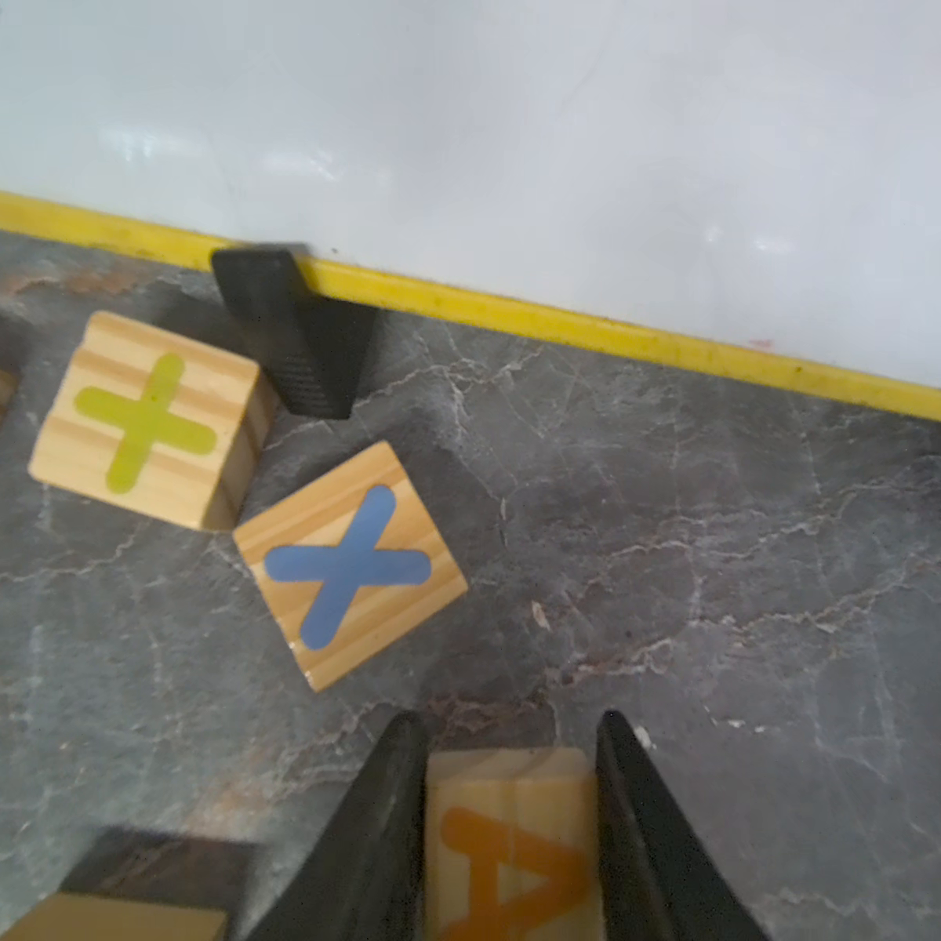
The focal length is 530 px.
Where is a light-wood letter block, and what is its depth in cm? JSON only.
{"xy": [348, 557], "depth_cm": 9.0}
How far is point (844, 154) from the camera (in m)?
0.072
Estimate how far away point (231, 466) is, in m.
0.093
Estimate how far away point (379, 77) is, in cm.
6.8
